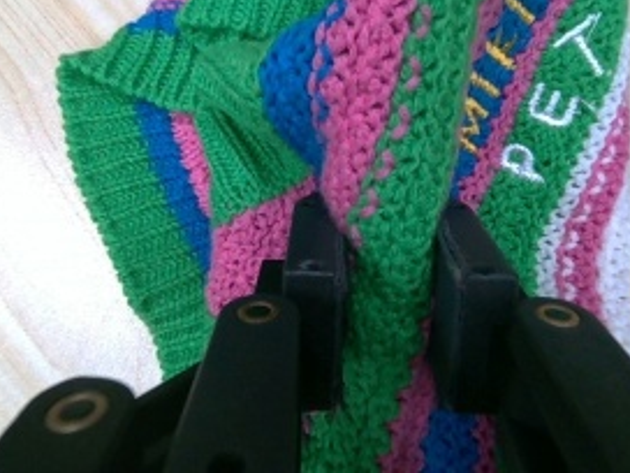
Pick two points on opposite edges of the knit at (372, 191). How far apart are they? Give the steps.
Physical size ≈ 10.2 cm
Edge pixels: (94, 217), (625, 169)
Apparent size = √((625 - 94)² + (217 - 169)²) = 533 px
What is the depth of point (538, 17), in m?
0.095
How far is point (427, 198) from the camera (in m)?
0.079
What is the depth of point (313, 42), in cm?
8.1
